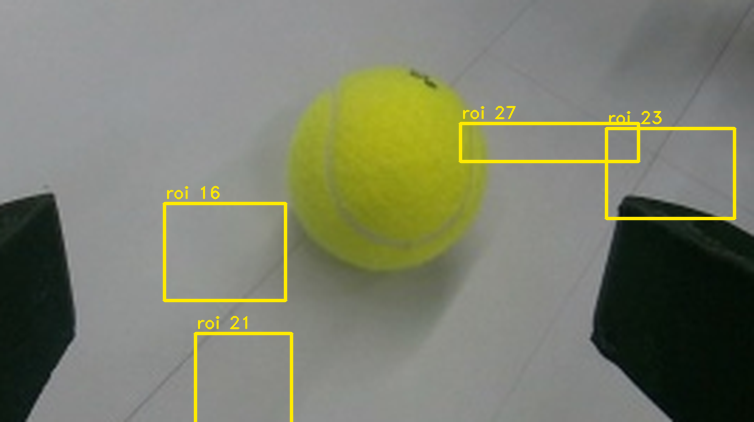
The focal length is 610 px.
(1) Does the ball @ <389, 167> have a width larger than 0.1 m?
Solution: no
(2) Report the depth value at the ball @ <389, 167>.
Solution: The camera is 0.177 m from the ball @ <389, 167>.
